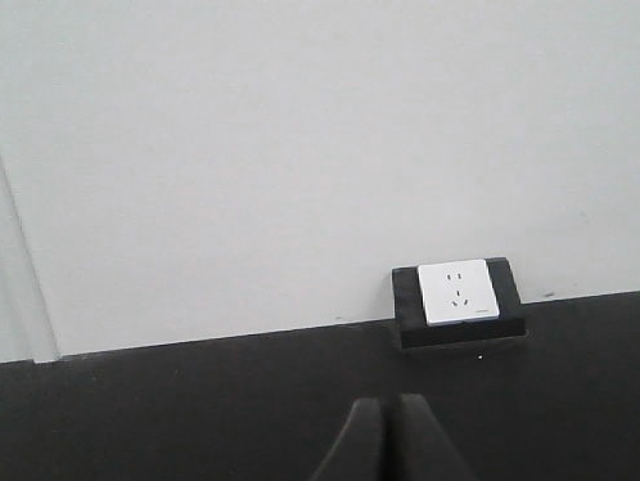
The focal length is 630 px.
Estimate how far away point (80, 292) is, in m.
0.765
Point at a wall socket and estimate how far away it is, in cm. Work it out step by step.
Location: (458, 288)
Opposite edges: (422, 296), (492, 288)
Size in the image = sqrt((492 - 422)^2 + (296 - 288)^2) = 70 px
Real size ≈ 8.6 cm
Distance from the camera = focal length * real size / size in the image = 630 * 8.6 / 70 = 77.4 cm
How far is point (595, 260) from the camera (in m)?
0.823
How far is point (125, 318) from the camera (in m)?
0.785
